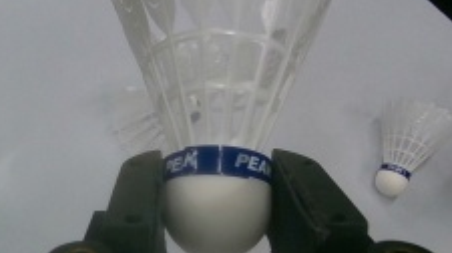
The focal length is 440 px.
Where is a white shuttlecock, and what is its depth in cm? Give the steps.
Pixel: (418, 121)
Endpoints: (383, 125), (424, 160)
Apparent size = √((424 − 383)² + (160 − 125)²) = 54 px
Real size ≈ 4.5 cm
Distance from the camera = focal length × real size / apparent size = 440 × 4.5 / 54 = 36.7 cm
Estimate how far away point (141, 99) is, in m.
0.366
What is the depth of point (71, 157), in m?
0.336
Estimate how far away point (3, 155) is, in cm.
32.5
